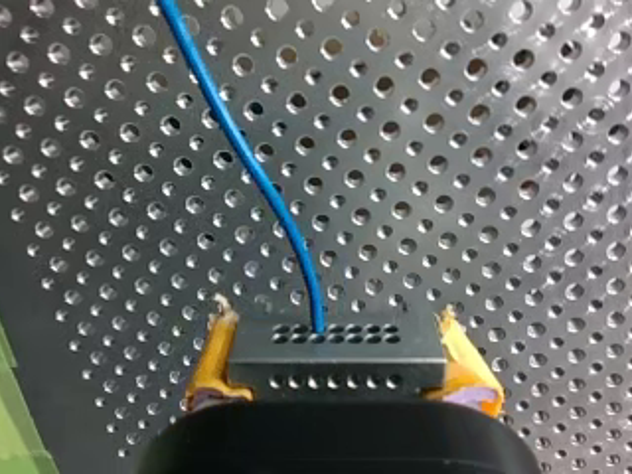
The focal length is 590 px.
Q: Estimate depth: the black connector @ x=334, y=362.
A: about 111 millimeters
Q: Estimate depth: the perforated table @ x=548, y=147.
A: about 274 millimeters
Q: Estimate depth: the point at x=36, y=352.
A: about 340 millimeters
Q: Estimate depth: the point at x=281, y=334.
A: about 120 millimeters
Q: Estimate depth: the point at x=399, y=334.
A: about 118 millimeters
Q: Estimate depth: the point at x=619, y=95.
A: about 264 millimeters
